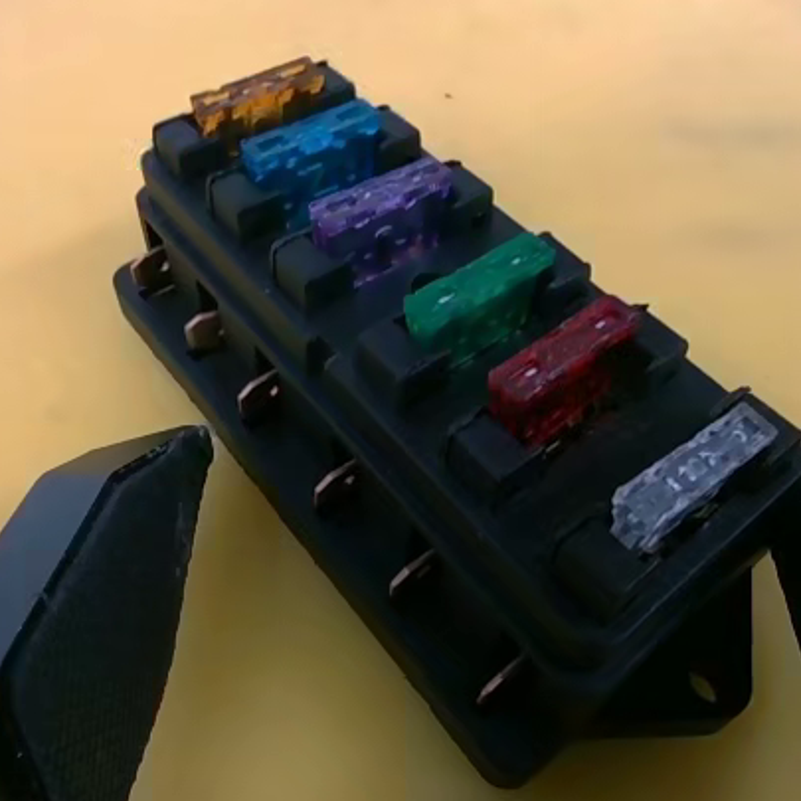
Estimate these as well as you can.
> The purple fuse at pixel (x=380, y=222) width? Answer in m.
~0.011 m.
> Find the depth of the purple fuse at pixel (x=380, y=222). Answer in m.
~0.098 m.
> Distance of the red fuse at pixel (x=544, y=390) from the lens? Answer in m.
~0.079 m.
